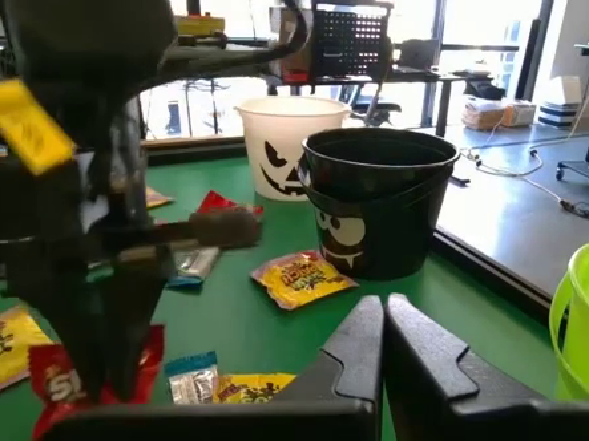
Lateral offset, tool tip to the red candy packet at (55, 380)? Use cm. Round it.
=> That's 17 centimeters left.
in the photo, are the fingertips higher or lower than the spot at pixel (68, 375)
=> In the photo, the fingertips appear higher than the spot at pixel (68, 375).
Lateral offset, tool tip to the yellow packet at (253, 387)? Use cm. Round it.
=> That's 7 centimeters left.
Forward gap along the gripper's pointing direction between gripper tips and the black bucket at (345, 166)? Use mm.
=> Still 255 millimeters.
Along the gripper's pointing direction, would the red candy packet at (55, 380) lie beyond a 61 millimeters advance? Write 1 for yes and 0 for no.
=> 1
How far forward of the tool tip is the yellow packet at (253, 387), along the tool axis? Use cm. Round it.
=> It's 13 centimeters.
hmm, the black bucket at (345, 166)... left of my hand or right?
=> From what I can see, left.
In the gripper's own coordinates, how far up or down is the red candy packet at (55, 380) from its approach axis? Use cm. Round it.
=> You'd move 10 centimeters down.
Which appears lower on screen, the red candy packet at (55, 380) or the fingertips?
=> The red candy packet at (55, 380) is lower in the picture.
